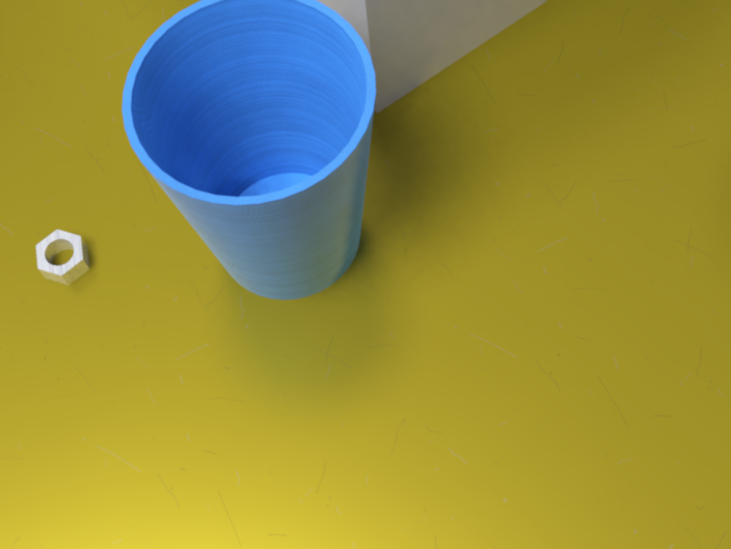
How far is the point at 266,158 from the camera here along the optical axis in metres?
0.49

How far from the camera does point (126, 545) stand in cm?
44.1

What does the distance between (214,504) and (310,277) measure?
0.10 metres

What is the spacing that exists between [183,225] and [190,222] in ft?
0.25

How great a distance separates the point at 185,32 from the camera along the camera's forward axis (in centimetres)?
41.4

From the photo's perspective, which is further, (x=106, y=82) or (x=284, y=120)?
(x=106, y=82)

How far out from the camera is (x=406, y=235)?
488 millimetres

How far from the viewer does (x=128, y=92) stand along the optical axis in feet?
1.30

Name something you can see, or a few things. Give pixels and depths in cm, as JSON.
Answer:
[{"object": "cup", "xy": [259, 135], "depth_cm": 47.6}]

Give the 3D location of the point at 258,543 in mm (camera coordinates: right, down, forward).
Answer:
(-41, 102, 438)

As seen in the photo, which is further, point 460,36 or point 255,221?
point 460,36

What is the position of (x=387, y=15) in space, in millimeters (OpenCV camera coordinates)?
(9, -104, 460)

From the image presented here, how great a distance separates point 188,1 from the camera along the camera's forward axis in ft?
1.80

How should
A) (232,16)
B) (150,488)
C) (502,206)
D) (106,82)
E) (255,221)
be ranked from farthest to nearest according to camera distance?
(106,82) → (502,206) → (150,488) → (232,16) → (255,221)

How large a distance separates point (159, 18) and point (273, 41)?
5.34 inches

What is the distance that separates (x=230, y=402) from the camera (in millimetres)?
462

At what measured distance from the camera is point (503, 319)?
0.47 m
